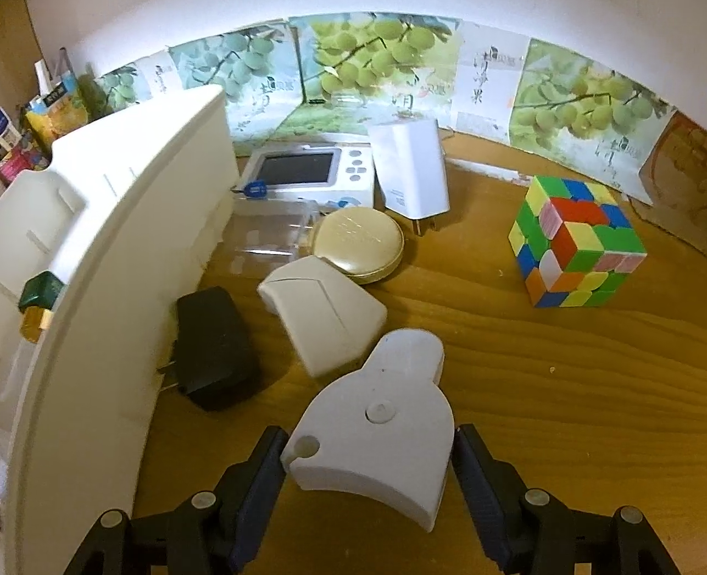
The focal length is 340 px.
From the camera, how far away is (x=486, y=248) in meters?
0.207

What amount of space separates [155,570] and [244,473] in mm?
120

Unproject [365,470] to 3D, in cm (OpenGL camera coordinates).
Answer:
(0.3, -5.2, -8.7)

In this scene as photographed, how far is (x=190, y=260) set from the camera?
0.183m

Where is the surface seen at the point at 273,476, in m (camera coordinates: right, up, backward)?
(-0.025, -0.055, -0.088)

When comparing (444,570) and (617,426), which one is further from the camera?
(617,426)

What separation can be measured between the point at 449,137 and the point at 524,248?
152 mm

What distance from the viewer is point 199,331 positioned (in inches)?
6.11

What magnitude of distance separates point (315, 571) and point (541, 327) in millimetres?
176

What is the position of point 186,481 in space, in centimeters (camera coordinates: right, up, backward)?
(-8.7, -9.3, -13.5)

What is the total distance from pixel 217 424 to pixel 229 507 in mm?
96

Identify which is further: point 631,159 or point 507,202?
point 631,159

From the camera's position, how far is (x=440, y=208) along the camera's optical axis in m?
0.194

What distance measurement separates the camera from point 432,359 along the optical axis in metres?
0.136

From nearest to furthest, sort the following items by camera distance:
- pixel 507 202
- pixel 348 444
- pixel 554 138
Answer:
pixel 348 444 < pixel 507 202 < pixel 554 138

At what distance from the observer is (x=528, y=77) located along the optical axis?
0.809 feet

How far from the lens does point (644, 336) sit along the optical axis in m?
0.165

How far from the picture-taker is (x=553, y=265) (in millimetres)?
157

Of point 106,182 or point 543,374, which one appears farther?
point 106,182

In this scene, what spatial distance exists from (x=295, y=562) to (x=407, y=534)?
0.054 m

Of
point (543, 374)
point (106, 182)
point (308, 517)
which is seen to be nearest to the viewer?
point (308, 517)

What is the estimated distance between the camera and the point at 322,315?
0.156 meters

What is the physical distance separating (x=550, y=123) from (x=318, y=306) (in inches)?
11.99
